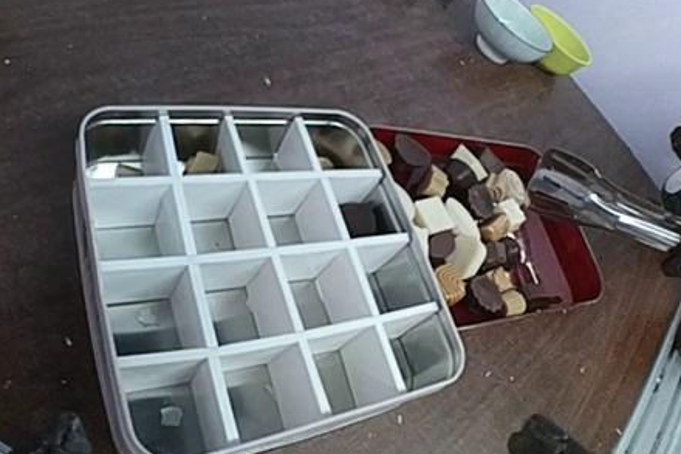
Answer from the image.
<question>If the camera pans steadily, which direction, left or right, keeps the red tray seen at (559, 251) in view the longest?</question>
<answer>right</answer>
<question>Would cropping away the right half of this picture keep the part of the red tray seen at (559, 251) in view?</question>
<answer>no</answer>
